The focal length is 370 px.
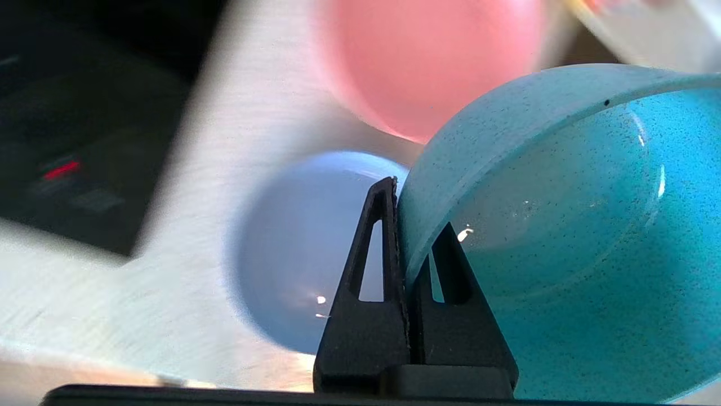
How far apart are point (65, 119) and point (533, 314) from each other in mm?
319

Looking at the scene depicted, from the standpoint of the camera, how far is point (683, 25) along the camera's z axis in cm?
43.6

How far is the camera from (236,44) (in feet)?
0.915

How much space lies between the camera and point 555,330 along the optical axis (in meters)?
0.147

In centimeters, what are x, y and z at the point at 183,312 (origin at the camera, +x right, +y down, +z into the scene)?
(-15.1, 9.0, 30.8)

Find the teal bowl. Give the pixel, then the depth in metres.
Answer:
(562, 225), 0.146 metres

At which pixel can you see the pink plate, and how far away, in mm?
(427, 62), 332 mm

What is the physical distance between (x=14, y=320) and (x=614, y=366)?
39.4cm

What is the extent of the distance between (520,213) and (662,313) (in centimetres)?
5.9

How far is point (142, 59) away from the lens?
0.865 feet

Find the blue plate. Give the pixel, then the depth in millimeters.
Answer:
(298, 247), 319 millimeters

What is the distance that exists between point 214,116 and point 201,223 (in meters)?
0.085

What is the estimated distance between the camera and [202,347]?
32.1cm

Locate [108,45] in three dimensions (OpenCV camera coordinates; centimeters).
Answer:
(-17.8, -11.3, 25.6)

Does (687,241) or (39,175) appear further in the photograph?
(39,175)

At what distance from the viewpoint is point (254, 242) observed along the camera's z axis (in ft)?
0.971

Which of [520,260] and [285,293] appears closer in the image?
[520,260]

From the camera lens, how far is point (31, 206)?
266 mm

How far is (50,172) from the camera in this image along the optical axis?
262mm
